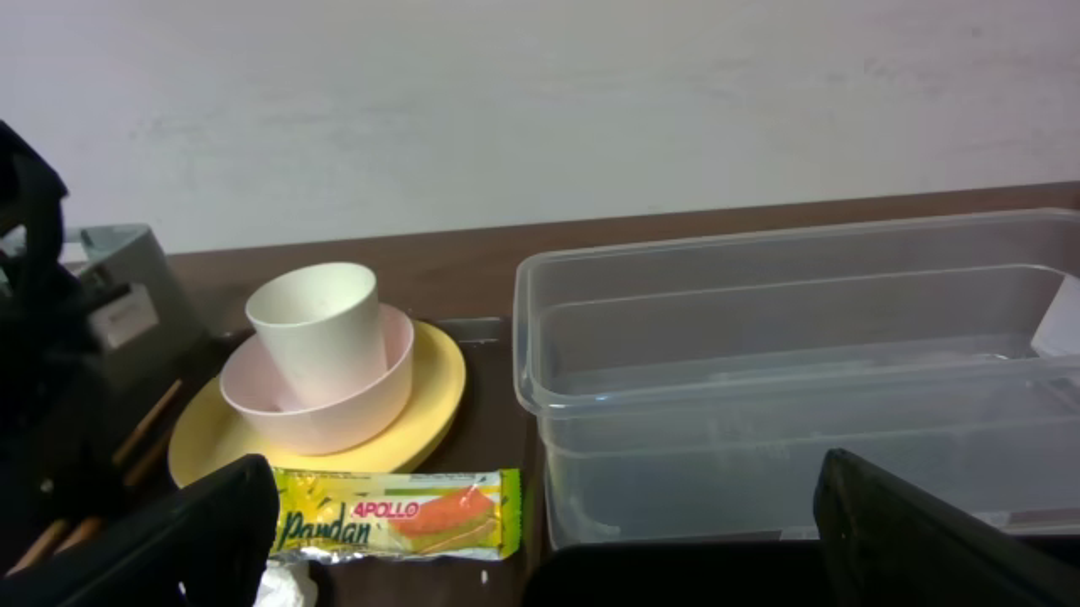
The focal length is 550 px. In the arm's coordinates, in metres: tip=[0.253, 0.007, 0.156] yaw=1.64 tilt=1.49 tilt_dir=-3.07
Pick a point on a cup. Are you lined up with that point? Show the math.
Cup: at (343, 344)
Where the gripper would land if lowered vertically: below the image
Offset right in the image ≈ -0.120 m
Offset up in the image ≈ 0.192 m
Image right, in the arm's axes = (cos(yaw), sin(yaw)) = (cos(1.64), sin(1.64)) = (-0.069, 0.998)
Image up, in the arm's axes = (-sin(yaw), cos(yaw)) = (-0.998, -0.069)
Move = offset right × image right + offset up × image up = -0.120 × (-0.069, 0.998) + 0.192 × (-0.998, -0.069) = (-0.183, -0.133) m
Goal = tip + move = (0.253, 0.007) + (-0.183, -0.133) = (0.070, -0.126) m
Distance to move = √((-0.183)² + (-0.133)²) = 0.226 m
Lined up (within 0.02 m)? 0.226 ≥ 0.02, so no
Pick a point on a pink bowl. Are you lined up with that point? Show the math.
Pink bowl: at (324, 429)
Where the gripper would land if lowered vertically: below the image
Offset right in the image ≈ -0.137 m
Offset up in the image ≈ 0.172 m
Image right, in the arm's axes = (cos(yaw), sin(yaw)) = (cos(1.64), sin(1.64)) = (-0.069, 0.998)
Image up, in the arm's axes = (-sin(yaw), cos(yaw)) = (-0.998, -0.069)
Move = offset right × image right + offset up × image up = -0.137 × (-0.069, 0.998) + 0.172 × (-0.998, -0.069) = (-0.162, -0.149) m
Goal = tip + move = (0.253, 0.007) + (-0.162, -0.149) = (0.091, -0.142) m
Distance to move = √((-0.162)² + (-0.149)²) = 0.220 m
Lined up (within 0.02 m)? 0.220 ≥ 0.02, so no
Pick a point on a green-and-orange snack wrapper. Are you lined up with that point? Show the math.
Green-and-orange snack wrapper: at (350, 515)
Where the gripper would land if lowered vertically: below the image
Offset right in the image ≈ -0.109 m
Offset up in the image ≈ 0.117 m
Image right, in the arm's axes = (cos(yaw), sin(yaw)) = (cos(1.64), sin(1.64)) = (-0.069, 0.998)
Image up, in the arm's axes = (-sin(yaw), cos(yaw)) = (-0.998, -0.069)
Move = offset right × image right + offset up × image up = -0.109 × (-0.069, 0.998) + 0.117 × (-0.998, -0.069) = (-0.109, -0.117) m
Goal = tip + move = (0.253, 0.007) + (-0.109, -0.117) = (0.144, -0.110) m
Distance to move = √((-0.109)² + (-0.117)²) = 0.160 m
Lined up (within 0.02 m)? 0.160 ≥ 0.02, so no
